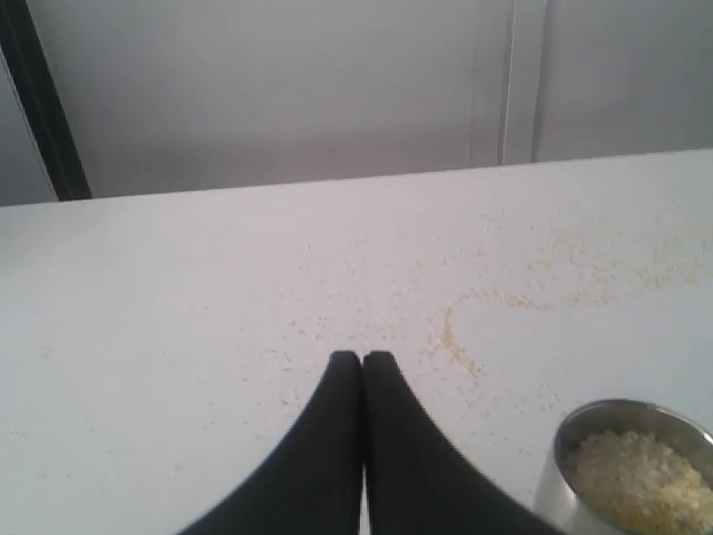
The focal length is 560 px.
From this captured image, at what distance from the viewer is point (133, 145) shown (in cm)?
101.3

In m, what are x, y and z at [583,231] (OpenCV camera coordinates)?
(0.210, -0.034, 0.524)

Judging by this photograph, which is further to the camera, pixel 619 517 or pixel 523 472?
pixel 523 472

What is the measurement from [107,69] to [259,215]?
20.96 inches

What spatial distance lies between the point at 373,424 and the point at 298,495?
2.2 centimetres

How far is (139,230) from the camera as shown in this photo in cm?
59.8

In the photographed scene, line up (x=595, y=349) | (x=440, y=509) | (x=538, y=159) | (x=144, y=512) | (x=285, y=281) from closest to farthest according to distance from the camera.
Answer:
(x=440, y=509) < (x=144, y=512) < (x=595, y=349) < (x=285, y=281) < (x=538, y=159)

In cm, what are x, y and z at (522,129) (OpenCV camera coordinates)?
(31.8, -26.4, 107.3)

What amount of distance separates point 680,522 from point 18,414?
0.38m

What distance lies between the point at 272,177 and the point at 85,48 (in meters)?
0.37

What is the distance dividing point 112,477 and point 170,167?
2.633ft

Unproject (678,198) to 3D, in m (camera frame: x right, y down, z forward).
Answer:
(0.319, -0.069, 0.564)

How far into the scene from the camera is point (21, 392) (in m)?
0.39

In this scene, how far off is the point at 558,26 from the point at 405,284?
0.72 metres

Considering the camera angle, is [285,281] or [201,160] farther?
[201,160]

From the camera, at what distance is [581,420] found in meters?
0.25

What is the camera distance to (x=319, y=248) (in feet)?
1.75

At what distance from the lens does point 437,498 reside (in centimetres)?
6.8

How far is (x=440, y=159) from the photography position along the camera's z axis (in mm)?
1090

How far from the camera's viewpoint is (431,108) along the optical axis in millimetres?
1029

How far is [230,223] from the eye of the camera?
0.59m

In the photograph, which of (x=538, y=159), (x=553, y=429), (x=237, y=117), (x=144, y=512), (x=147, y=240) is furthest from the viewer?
(x=538, y=159)

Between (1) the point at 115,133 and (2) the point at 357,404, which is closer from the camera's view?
(2) the point at 357,404
